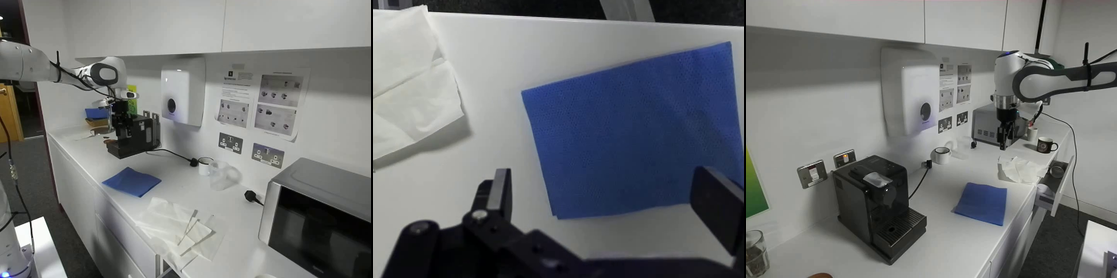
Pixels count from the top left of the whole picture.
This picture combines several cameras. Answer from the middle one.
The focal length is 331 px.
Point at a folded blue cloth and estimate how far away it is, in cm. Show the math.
Location: (631, 128)
Opposite edges: (539, 157), (738, 115)
Span in pixels = √((738 − 539)² + (157 − 115)²) = 203 px
True span ≈ 24.5 cm
Depth = focal length × true span / span in pixels = 331 × 24.5 / 203 = 39.9 cm
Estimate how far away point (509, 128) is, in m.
0.45
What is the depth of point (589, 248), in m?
0.48
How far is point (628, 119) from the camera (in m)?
0.41
